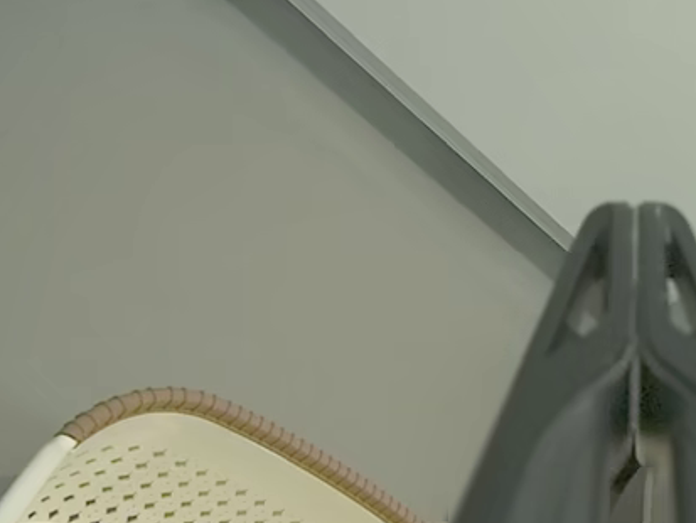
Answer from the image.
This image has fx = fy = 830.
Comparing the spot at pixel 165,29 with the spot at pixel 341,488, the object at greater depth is the spot at pixel 165,29.
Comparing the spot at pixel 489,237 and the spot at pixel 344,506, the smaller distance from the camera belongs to the spot at pixel 344,506.
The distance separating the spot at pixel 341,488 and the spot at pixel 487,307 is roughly 413mm.
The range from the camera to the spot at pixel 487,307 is 848mm.
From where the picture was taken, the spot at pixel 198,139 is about 712mm away.
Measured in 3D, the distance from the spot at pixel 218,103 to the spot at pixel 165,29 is 74mm.
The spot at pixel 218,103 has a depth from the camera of 743mm.
